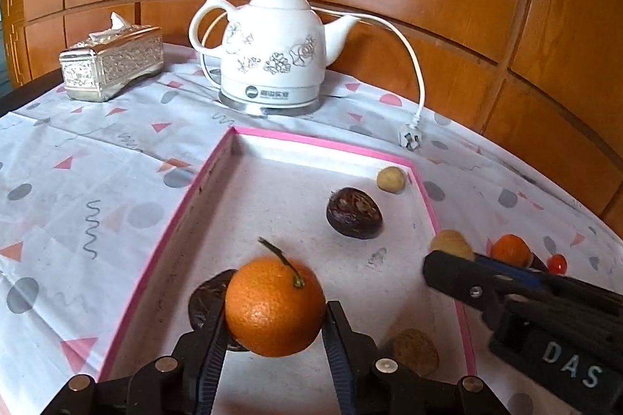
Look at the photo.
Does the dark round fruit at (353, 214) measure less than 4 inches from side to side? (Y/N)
Y
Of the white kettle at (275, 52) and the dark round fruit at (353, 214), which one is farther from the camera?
the white kettle
